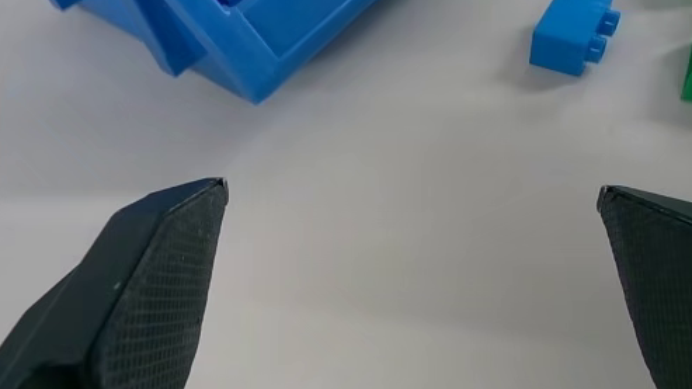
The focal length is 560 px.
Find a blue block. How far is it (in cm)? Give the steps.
Position in the image: (571, 31)
Opposite edges: (540, 18), (607, 39)
Apparent size = √((607 - 540)² + (39 - 18)²) = 70 px
Physical size ≈ 2.4 cm
Depth = focal length · physical size / apparent size = 560 · 2.4 / 70 = 19.2 cm
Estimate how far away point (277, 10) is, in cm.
18.5
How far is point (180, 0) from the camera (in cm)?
16.8
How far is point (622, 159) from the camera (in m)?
0.17
